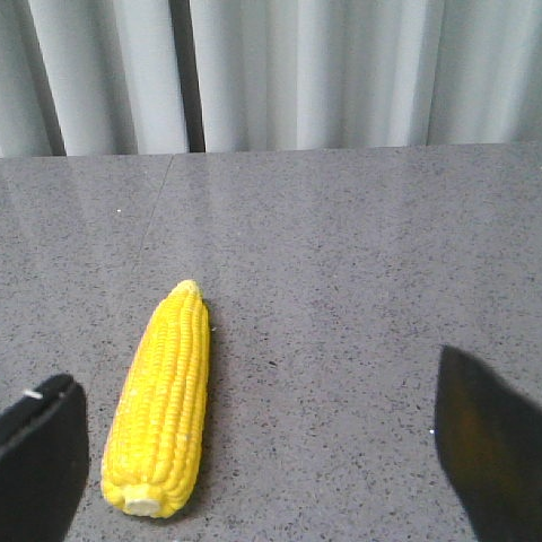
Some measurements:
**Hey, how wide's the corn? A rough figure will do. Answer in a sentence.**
From the image, the width of the corn is estimated at 5 centimeters.

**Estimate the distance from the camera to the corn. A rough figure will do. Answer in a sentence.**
Relative to the camera, the corn sits at a depth of 31 centimeters.

